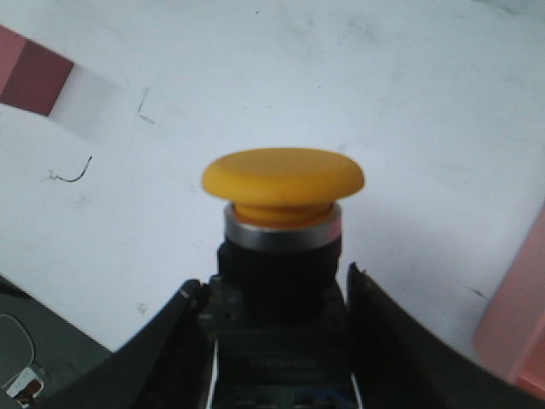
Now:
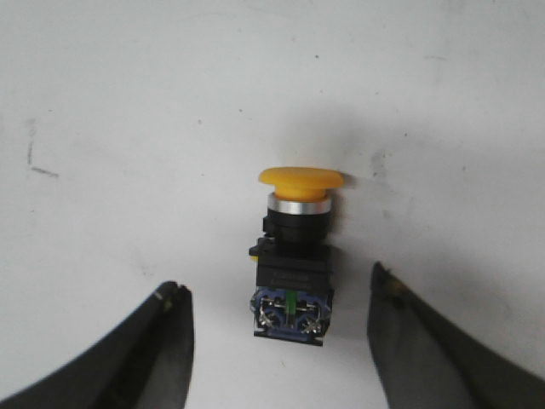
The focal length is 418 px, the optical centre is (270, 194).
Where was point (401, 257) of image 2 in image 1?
[342, 209]
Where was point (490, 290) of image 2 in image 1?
[388, 237]
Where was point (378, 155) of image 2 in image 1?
[341, 148]
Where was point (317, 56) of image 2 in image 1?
[319, 86]
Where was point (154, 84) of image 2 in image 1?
[224, 82]
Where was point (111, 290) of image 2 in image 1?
[167, 197]
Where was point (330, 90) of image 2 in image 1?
[322, 106]
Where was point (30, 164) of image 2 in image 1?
[138, 113]
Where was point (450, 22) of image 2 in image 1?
[393, 83]
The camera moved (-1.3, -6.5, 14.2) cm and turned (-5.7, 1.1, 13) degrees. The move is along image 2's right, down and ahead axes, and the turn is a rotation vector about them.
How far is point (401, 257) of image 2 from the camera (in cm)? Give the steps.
In image 1: (342, 209)
Lens distortion: small
Without the rotation = (342, 209) rotated by (5.7, -1.1, -13) degrees = (331, 152)
Disparity in y = 152 − 257 = -105 px
Pixels from centre = 152 − 194 = -42 px
Depth = (focal length × move down − pixels from centre × move ahead) ÷ disparity = (418 × (-6.5) − (-42) × 14.2) ÷ (-105) = (-2717 − (-596.4)) ÷ (-105) = -2120.6 ÷ (-105) = 20.2 cm
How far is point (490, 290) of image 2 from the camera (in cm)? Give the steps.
In image 1: (388, 237)
Lens distortion: small
Without the rotation = (388, 237) rotated by (5.7, -1.1, -13) degrees = (381, 169)
Disparity in y = 169 − 290 = -121 px
Pixels from centre = 169 − 194 = -25 px
Depth = (focal length × move down − pixels from centre × move ahead) ÷ disparity = (418 × (-6.5) − (-25) × 14.2) ÷ (-121) = (-2717 − (-355)) ÷ (-121) = -2362 ÷ (-121) = 19.5 cm
